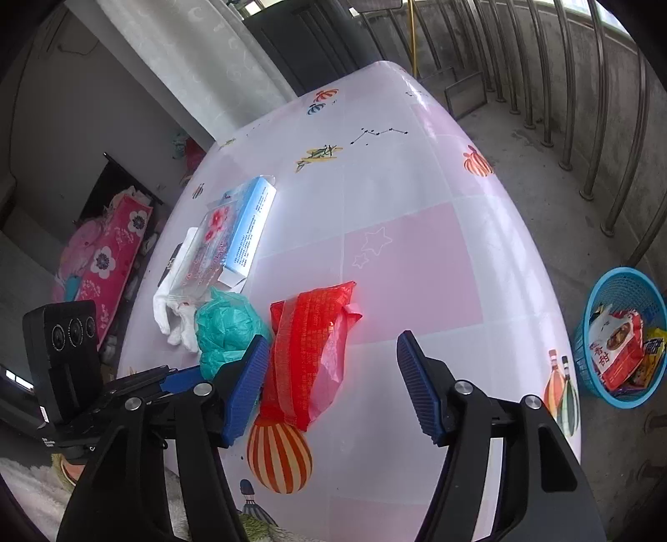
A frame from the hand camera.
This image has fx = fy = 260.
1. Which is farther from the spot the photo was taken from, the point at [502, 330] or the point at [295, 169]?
point at [295, 169]
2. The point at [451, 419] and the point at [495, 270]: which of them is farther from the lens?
point at [495, 270]
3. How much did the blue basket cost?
I can't tell from the photo what the blue basket cost.
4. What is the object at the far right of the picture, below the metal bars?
A blue basket with packets inside
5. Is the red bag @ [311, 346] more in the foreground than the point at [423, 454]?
No.
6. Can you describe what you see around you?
A table with a pale pink and white patterned cover holds a red packet, a crumpled teal plastic bag, a blue and white box and some white material, with gripper jaws in front. To the right, a blue basket holding colourful packets sits near a row of metal bars. On the left, there is a room with a pink floral item in it.
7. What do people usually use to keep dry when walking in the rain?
An umbrella or a raincoat
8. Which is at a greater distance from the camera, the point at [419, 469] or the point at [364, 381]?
point at [364, 381]
